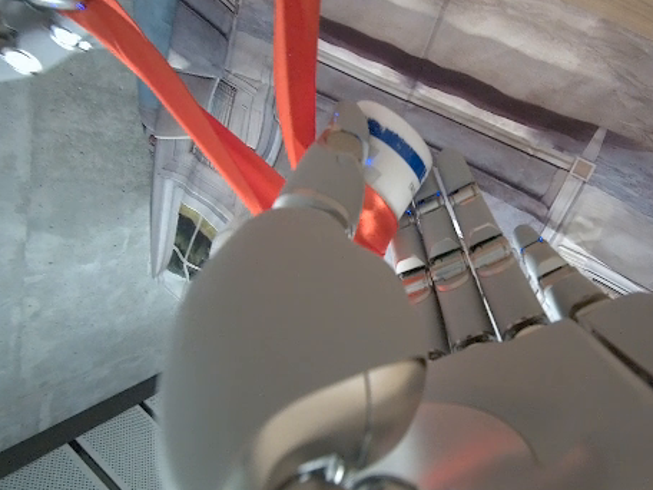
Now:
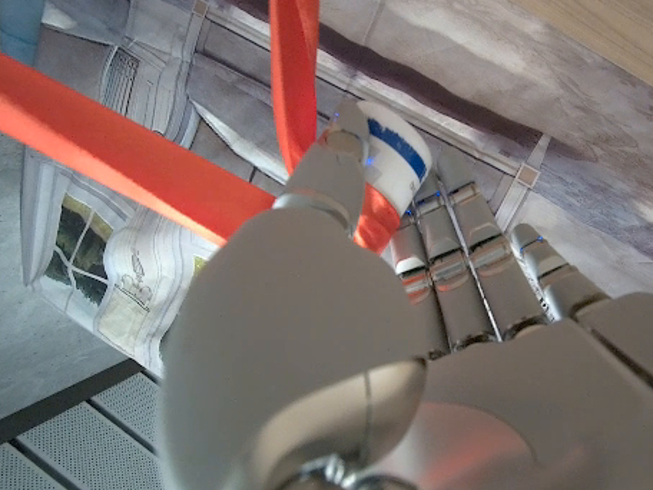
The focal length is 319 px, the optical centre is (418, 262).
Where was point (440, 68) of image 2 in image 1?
[494, 72]
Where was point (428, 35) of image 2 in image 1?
[483, 42]
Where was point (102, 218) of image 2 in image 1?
[208, 222]
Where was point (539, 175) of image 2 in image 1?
[594, 168]
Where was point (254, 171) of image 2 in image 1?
hidden
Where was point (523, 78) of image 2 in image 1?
[578, 74]
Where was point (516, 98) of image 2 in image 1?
[570, 94]
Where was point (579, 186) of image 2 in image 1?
[637, 177]
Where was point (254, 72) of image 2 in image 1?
[328, 91]
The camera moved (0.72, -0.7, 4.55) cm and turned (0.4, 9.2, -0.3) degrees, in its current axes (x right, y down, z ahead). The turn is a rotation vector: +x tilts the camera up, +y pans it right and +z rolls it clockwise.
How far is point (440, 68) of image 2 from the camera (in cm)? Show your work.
Match in image 1: (494, 72)
Lens distortion: small, but non-square pixels can throw off triangulation
Estimated depth ≈ 47.7 cm
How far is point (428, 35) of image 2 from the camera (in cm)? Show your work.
Match in image 1: (483, 42)
Lens distortion: small, but non-square pixels can throw off triangulation
Estimated depth ≈ 47.6 cm
